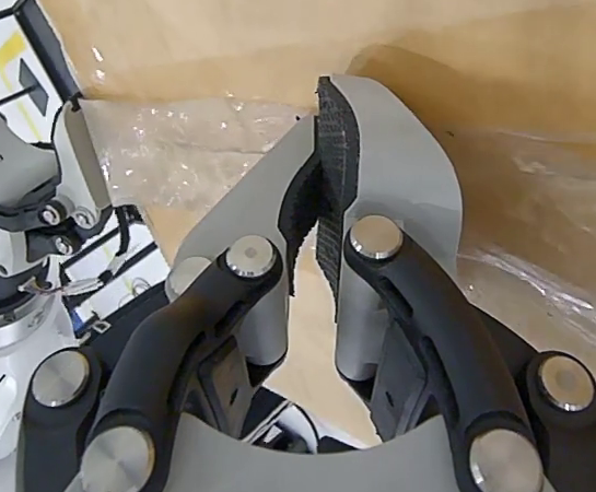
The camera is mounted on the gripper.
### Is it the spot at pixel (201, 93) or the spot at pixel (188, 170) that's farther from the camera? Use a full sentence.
Of the spot at pixel (201, 93) and the spot at pixel (188, 170), the one sitting further away is the spot at pixel (188, 170).

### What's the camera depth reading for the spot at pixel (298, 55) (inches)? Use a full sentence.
From the lens, the spot at pixel (298, 55) is about 4.4 in away.

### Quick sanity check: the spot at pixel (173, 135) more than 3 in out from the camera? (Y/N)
Y.

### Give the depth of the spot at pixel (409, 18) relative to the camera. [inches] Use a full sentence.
Looking through the camera, the spot at pixel (409, 18) is about 3.5 in away.

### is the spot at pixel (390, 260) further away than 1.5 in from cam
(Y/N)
Y.

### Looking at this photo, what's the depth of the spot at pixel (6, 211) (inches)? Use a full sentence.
Measured from the camera, the spot at pixel (6, 211) is 9.3 in away.

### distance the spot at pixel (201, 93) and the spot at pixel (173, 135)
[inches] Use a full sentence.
The spot at pixel (173, 135) lies at a distance from the spot at pixel (201, 93) of about 1.1 in.

